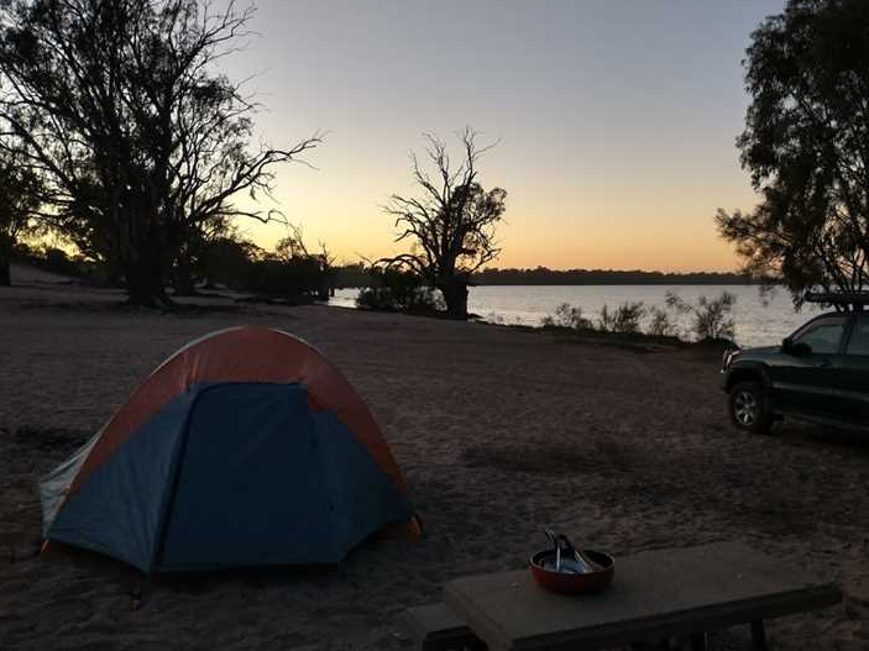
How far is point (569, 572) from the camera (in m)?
3.71
